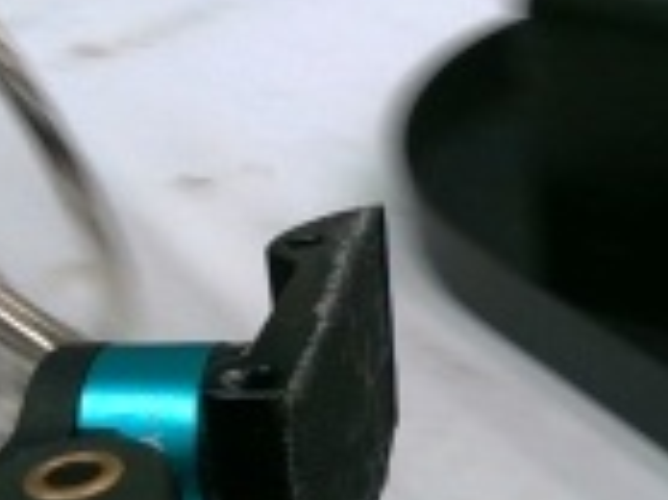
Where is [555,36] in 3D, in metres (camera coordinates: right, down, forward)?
(0.050, -0.048, 0.232)

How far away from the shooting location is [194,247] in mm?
337

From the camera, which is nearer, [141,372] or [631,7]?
[141,372]

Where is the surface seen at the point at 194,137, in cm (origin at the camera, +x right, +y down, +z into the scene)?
(-4.6, -3.9, 39.0)

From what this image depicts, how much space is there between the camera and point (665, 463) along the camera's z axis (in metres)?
0.232

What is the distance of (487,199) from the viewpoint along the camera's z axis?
0.327 m

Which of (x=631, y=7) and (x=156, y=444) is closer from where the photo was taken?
(x=156, y=444)

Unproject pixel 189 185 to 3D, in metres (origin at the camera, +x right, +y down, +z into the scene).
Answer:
(-0.045, -0.021, 0.366)

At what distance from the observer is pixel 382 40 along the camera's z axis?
42.8cm

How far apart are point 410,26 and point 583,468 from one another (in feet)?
0.799

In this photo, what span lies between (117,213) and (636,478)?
199 millimetres

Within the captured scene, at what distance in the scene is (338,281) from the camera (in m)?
0.094

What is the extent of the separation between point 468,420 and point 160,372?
0.593 feet

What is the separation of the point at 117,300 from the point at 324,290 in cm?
24.0

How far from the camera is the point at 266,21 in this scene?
457mm

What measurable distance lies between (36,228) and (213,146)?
0.065m

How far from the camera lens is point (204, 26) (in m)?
0.464

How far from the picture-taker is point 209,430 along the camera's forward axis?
0.256 feet

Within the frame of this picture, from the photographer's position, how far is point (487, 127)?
1.173ft

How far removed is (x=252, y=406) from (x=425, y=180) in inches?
10.36
